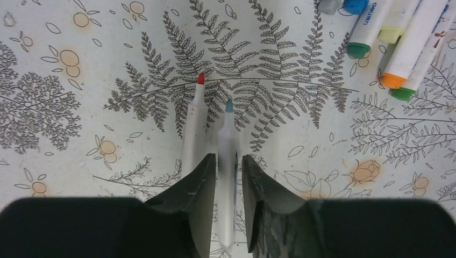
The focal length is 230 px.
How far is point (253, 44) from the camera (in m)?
0.141
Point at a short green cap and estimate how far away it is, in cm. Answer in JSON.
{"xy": [356, 48], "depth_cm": 13.7}
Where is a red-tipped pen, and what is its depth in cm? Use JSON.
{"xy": [201, 74], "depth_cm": 14.1}
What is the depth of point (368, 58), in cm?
14.5
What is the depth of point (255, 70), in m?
0.145
